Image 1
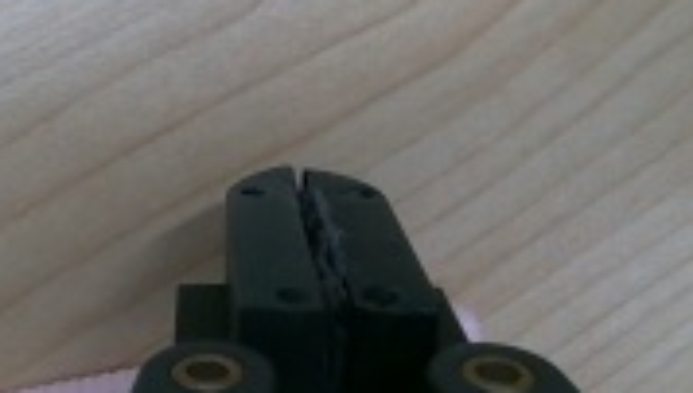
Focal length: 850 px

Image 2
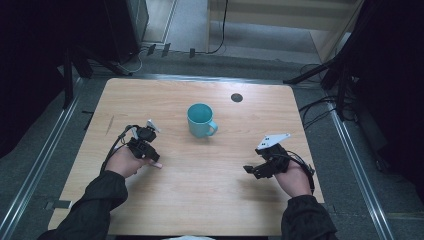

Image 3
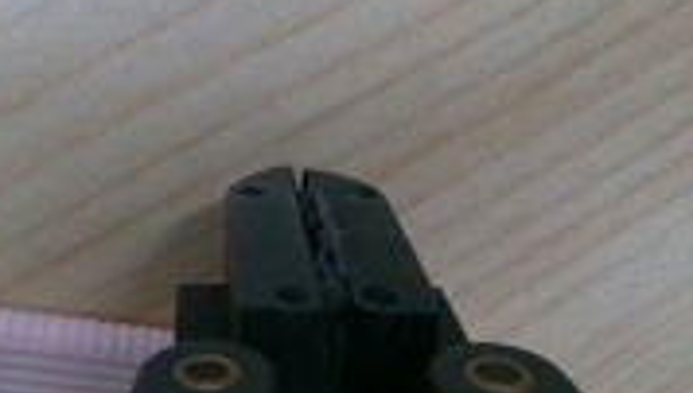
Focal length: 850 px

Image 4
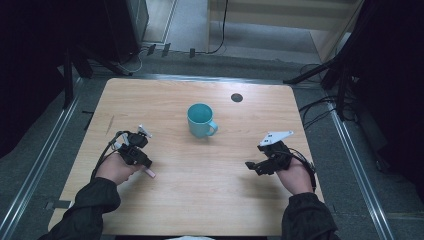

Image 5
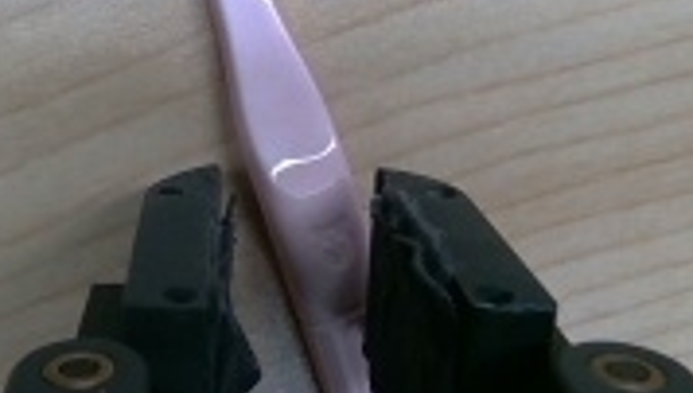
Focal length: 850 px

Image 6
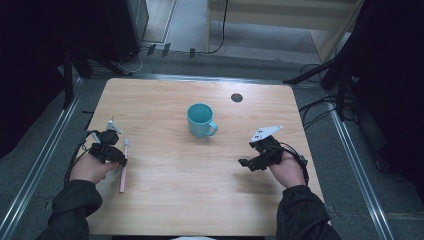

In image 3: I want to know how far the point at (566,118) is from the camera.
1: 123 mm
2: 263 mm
1
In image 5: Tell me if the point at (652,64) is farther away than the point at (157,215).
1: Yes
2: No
1
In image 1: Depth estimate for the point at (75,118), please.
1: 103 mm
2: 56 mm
1
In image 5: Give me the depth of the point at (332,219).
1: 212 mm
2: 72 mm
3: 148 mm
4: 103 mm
4
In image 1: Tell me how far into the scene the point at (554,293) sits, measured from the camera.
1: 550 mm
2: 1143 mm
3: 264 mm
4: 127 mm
4
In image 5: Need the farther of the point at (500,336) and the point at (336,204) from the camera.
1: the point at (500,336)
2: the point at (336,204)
2
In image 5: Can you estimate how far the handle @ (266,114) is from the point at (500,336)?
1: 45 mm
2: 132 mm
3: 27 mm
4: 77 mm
1
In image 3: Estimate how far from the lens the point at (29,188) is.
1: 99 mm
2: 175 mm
1
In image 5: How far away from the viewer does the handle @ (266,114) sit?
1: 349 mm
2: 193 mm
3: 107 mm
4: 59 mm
3
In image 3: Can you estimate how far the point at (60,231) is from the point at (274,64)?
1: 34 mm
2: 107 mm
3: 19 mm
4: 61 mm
1
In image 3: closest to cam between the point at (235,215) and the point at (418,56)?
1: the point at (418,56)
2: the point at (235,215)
2
